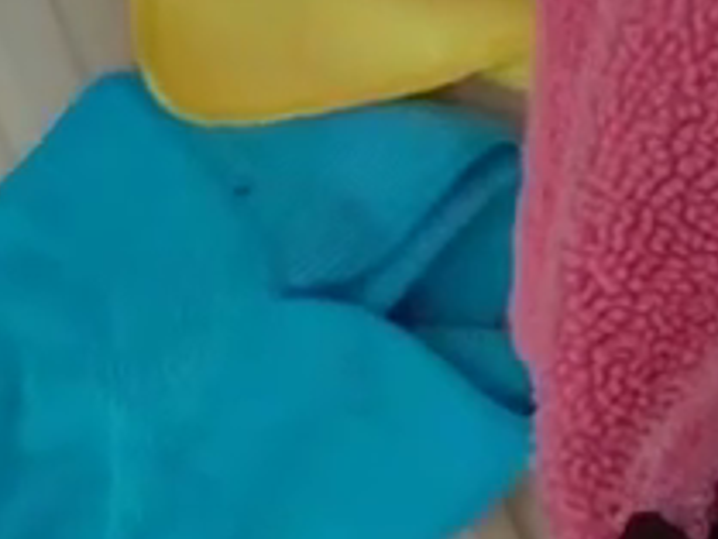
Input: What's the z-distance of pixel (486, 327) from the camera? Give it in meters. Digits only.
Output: 0.296
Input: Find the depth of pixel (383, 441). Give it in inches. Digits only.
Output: 12.0
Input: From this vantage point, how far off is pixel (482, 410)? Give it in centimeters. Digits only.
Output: 28.9
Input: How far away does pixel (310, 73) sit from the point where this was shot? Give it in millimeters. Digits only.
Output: 287
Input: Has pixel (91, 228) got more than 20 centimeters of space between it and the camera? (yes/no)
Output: yes
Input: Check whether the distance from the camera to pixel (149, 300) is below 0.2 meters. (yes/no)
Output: no
